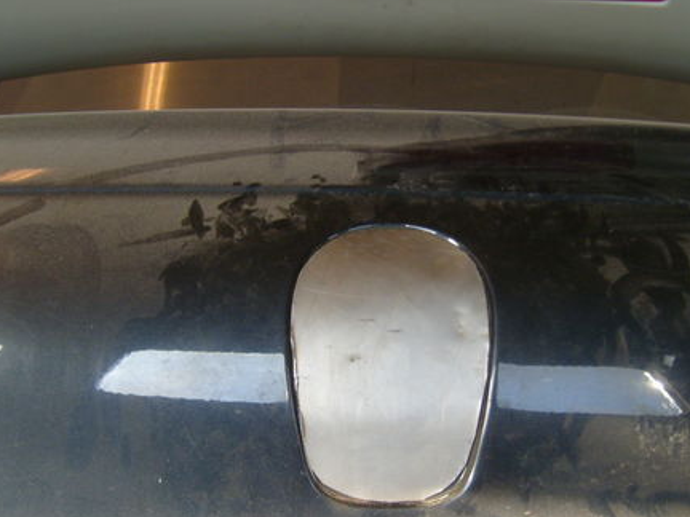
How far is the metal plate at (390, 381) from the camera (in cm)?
64.0
